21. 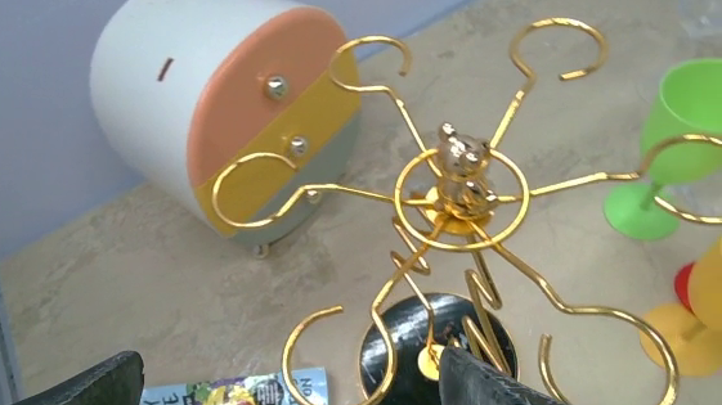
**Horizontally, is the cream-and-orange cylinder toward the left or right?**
left

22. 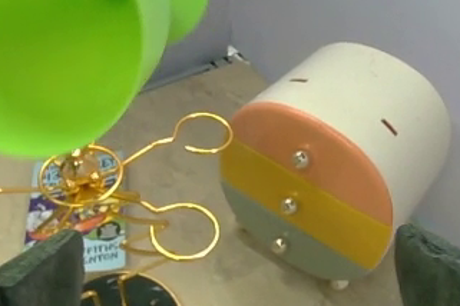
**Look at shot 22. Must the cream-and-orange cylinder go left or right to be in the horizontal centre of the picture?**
left

